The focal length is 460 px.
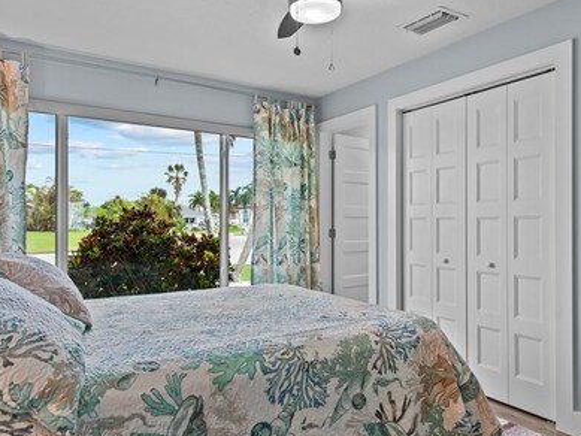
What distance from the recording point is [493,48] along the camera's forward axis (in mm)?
3164

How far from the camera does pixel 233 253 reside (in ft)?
15.0

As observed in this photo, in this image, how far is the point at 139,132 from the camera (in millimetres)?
4159

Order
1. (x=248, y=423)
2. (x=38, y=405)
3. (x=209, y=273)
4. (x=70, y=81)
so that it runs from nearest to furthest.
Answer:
(x=38, y=405) → (x=248, y=423) → (x=70, y=81) → (x=209, y=273)

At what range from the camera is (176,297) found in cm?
276

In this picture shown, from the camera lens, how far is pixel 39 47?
11.7ft

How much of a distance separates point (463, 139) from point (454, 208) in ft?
1.70

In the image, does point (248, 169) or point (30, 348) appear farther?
point (248, 169)

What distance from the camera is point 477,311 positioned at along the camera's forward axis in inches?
131

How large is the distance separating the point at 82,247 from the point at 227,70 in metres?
1.92

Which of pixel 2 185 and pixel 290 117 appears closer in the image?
pixel 2 185

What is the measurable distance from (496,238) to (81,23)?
3.15 meters

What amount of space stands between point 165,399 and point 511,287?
2504mm

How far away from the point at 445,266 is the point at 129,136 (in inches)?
114

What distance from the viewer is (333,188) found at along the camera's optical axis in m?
4.97

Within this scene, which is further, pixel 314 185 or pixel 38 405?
pixel 314 185

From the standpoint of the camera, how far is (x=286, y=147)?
4.69 meters

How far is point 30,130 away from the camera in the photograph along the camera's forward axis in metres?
3.66

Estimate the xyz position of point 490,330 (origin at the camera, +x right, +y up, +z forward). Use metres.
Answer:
(1.44, -0.81, 3.24)

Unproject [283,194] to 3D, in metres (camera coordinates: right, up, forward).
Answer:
(-0.07, 0.23, 4.65)

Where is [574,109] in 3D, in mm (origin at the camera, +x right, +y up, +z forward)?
(1674, 636, 2682)

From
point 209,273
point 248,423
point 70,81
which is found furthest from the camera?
point 209,273

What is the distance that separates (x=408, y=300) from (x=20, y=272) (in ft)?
9.66
